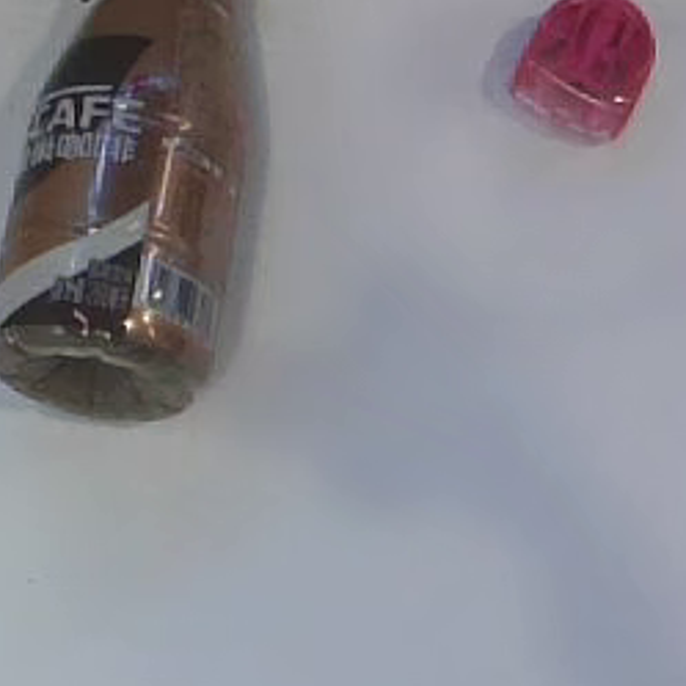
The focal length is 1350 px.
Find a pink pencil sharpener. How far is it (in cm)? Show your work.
Position in the image: (585, 67)
Edges: (535, 35), (643, 89)
Span in pixels = sqrt((643 - 535)^2 + (89 - 35)^2) = 121 px
True span: about 3.5 cm
Depth = focal length * true span / span in pixels = 1350 * 3.5 / 121 = 39.0 cm
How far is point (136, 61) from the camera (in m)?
0.344
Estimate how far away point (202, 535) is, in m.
0.368
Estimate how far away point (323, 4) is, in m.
0.412
